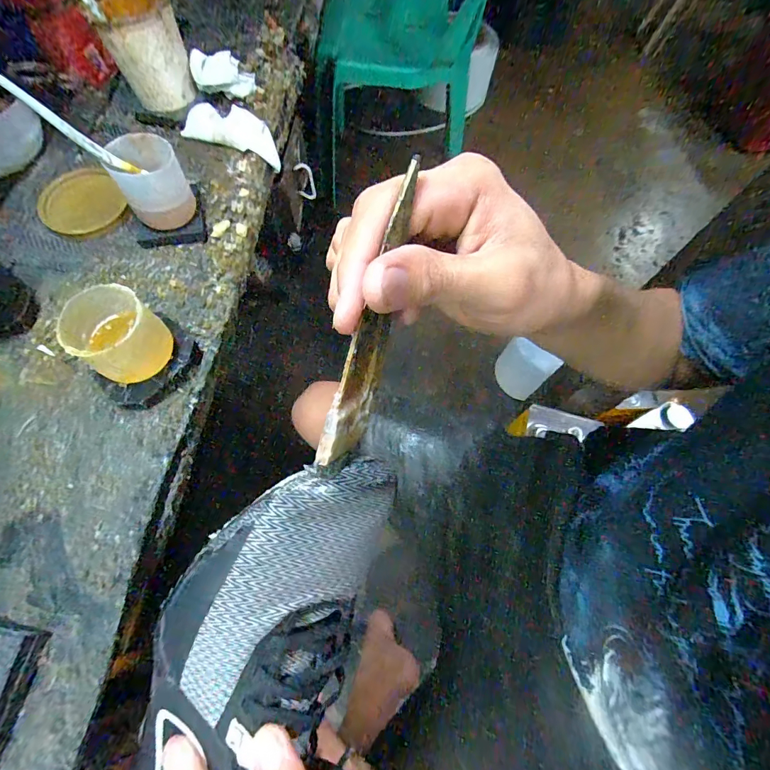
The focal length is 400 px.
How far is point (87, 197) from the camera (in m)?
0.444
